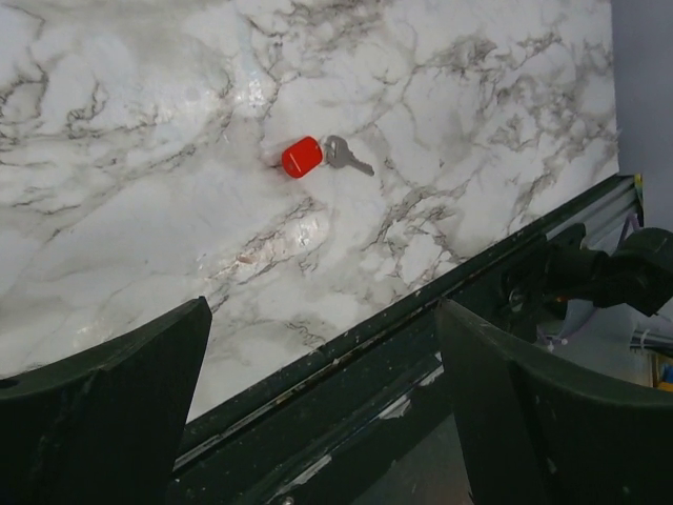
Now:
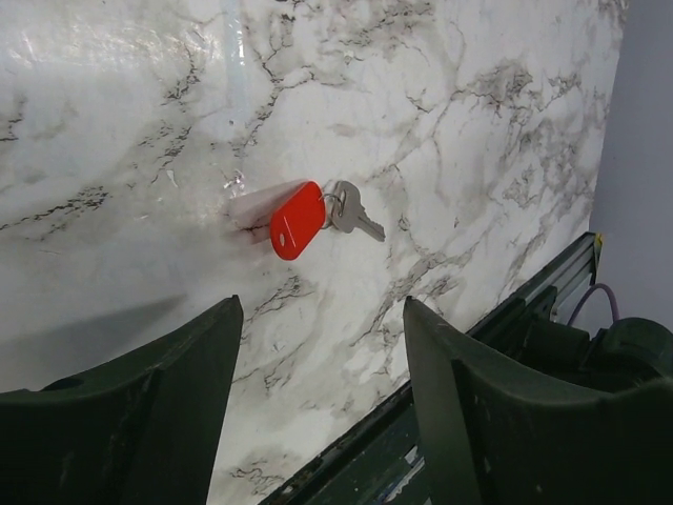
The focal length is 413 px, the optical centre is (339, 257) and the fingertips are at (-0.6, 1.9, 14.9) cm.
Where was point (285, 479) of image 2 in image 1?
[326, 340]
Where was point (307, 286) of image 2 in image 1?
[319, 204]
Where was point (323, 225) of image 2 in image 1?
[322, 164]
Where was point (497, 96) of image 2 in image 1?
[460, 64]
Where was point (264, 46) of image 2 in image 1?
[266, 62]
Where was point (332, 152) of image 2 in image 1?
[322, 117]
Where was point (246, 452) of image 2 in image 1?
[294, 312]
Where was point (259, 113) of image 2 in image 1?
[269, 99]
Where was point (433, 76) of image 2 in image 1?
[393, 59]
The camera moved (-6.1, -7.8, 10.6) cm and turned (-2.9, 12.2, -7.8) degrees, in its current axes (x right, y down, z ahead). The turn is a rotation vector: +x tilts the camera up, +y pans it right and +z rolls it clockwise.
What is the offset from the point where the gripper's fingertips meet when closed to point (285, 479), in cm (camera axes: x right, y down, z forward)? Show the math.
Match in image 1: (326, 340)
Lens distortion: small
Corrected for the turn = (326, 340) rotated by (2.9, -12.2, 7.8) degrees = (227, 312)
Parallax in y = 312 - 479 = -167 px
Pixels from centre = 312 - 257 = 55 px
Depth = (focal length · move down - pixels from centre · move ahead) / parallax = (413 · (-7.8) - 55 · 10.6) / (-167) = (-3221.4 - 583) / (-167) = -3804.4 / (-167) = 22.8 cm
Right of the camera = (x - centre x) · depth / focal length = (285 - 339) · 22.8 / 413 = -3.0 cm
Down from the camera = (y - centre y) · depth / focal length = (479 - 257) · 22.8 / 413 = 12.3 cm
Offset = (right, down, depth) - fingertips = (-3.0, 12.3, 22.8) - (-0.6, 1.9, 14.9) = (-2.4, 10.4, 7.9) cm
Is that point where the fingertips would close? no
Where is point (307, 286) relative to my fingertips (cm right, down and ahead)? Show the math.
Match in image 1: (319, 204)
Lens distortion: small
Corrected for the turn = (319, 204) rotated by (2.9, -12.2, 7.8) degrees = (238, 172)
Parallax in y = 172 - 286 = -114 px
Pixels from centre = 172 - 257 = -85 px
Depth = (focal length · move down - pixels from centre · move ahead) / parallax = (413 · (-7.8) - (-85) · 10.6) / (-114) = (-3221.4 - (-901)) / (-114) = -2320.4 / (-114) = 20.4 cm
Right of the camera = (x - centre x) · depth / focal length = (307 - 339) · 20.4 / 413 = -1.6 cm
Down from the camera = (y - centre y) · depth / focal length = (286 - 257) · 20.4 / 413 = 1.4 cm
Offset = (right, down, depth) - fingertips = (-1.6, 1.4, 20.4) - (-0.6, 1.9, 14.9) = (-1.0, -0.5, 5.5) cm
Is that point where the fingertips would close? no
